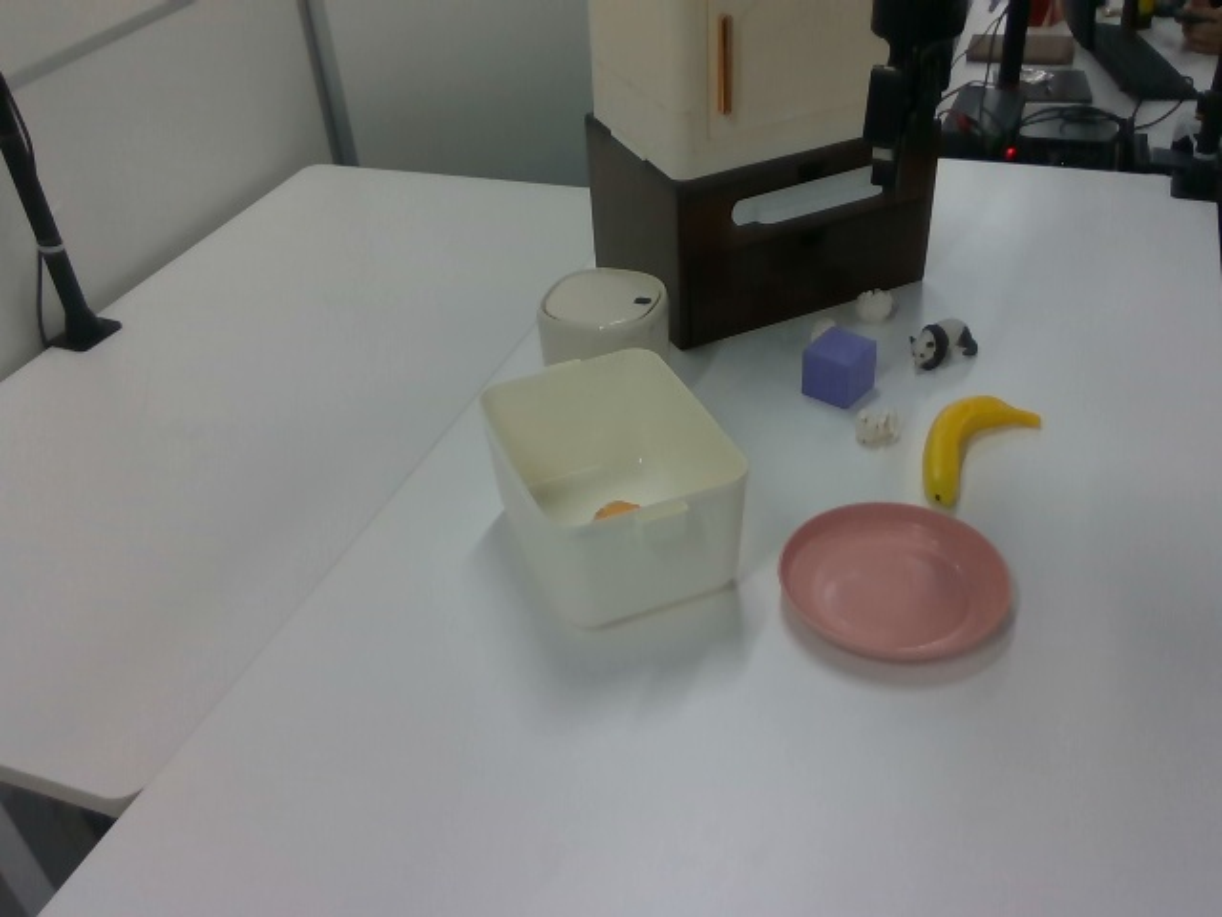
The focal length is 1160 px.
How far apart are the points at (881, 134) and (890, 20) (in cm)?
8.8
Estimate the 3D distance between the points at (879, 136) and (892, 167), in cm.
4.2
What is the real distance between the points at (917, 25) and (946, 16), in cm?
2.3
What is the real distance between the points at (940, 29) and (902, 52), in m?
0.033
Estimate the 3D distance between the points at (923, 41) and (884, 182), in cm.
11.5
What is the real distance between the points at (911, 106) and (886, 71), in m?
0.047
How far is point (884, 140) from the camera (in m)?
0.937
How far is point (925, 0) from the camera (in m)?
0.902
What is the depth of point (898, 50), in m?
0.930
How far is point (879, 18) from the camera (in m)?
0.932
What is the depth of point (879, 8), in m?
0.930
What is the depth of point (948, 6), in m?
0.907
